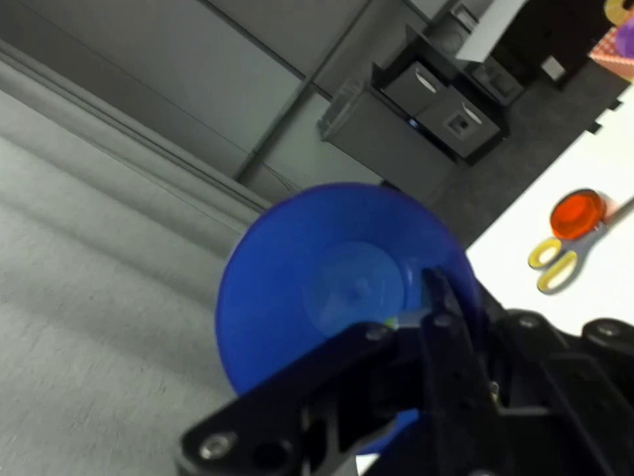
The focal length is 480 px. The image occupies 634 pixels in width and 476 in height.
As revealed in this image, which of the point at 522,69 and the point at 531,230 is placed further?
the point at 522,69

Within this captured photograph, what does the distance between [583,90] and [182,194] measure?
196.1 centimetres

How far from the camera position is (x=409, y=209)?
16.3 cm

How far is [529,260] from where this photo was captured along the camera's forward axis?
0.669 m

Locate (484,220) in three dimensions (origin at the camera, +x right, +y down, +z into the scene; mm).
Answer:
(857, -90, 2418)

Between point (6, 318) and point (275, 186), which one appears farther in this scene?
point (275, 186)

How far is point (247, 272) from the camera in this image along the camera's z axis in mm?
168

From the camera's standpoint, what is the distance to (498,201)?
2399 mm

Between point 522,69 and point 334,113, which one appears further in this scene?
point 334,113

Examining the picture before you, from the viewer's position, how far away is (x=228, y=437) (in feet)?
0.292

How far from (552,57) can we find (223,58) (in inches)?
73.63

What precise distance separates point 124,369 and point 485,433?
135.9 cm

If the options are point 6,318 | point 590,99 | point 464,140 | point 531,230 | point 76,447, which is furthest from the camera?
point 464,140

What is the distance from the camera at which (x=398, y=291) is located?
6.71 inches

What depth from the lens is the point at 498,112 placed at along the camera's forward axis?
272.2 centimetres

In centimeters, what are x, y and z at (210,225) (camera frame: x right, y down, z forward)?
(-44.0, -5.4, 206.4)

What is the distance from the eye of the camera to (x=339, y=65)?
309.1 cm

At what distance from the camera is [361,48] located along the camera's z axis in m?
3.061

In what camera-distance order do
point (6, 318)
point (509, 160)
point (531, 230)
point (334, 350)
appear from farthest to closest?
1. point (509, 160)
2. point (6, 318)
3. point (531, 230)
4. point (334, 350)

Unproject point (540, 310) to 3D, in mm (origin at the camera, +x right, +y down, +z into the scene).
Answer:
(294, 95, 615)

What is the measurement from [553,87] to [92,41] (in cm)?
258.9

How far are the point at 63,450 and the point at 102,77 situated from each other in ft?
8.102

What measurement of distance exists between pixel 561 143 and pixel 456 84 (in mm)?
703
